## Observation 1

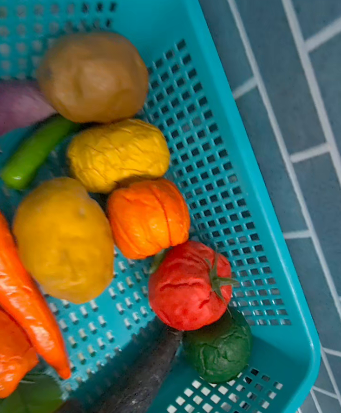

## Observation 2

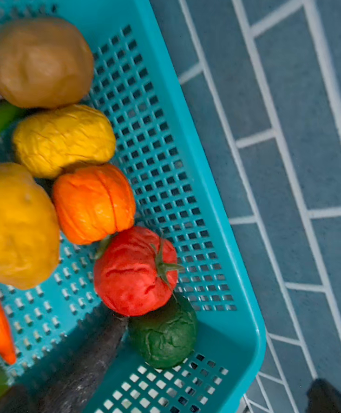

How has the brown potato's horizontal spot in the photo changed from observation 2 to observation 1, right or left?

right

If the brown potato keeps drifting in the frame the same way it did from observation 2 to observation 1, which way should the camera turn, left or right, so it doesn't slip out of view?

right

